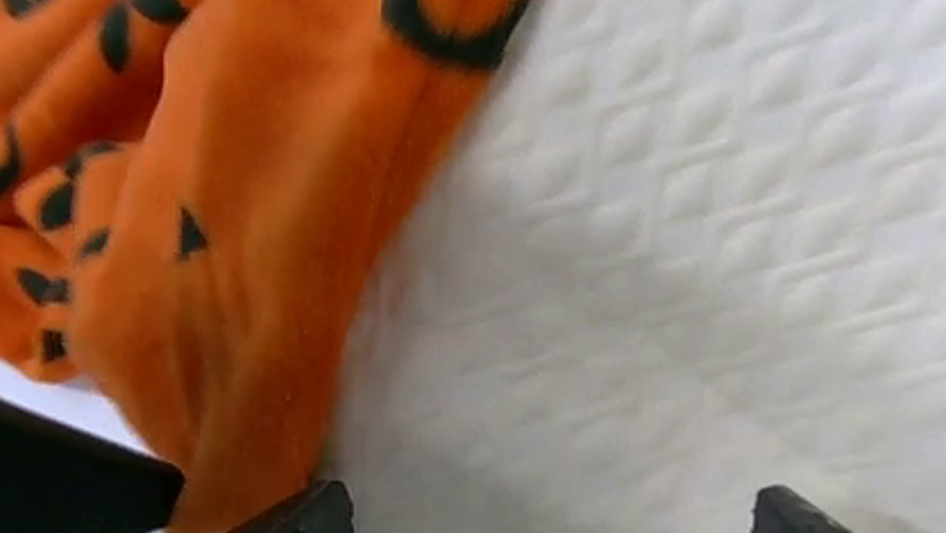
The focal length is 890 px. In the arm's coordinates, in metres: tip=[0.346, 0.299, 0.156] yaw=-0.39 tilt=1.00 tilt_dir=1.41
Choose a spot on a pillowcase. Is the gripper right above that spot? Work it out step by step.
Pillowcase: pixel (180, 100)
Where the gripper would land: (610, 499)
Gap right in the image ≈ -0.075 m
Gap up in the image ≈ 0.077 m
Image right, in the arm's axes = (cos(yaw), sin(yaw)) = (cos(-0.39), sin(-0.39)) = (0.925, -0.380)
Image up, in the arm's axes = (-sin(yaw), cos(yaw)) = (0.380, 0.925)
Move = gap right × image right + gap up × image up = -0.075 × (0.925, -0.380) + 0.077 × (0.380, 0.925) = (-0.040, 0.100) m
Target = tip + move = (0.346, 0.299) + (-0.040, 0.100) = (0.306, 0.399) m
Distance to move = √((-0.040)² + 0.100²) = 0.108 m
Lined up (within 0.02 m)? 0.108 ≥ 0.02, so no
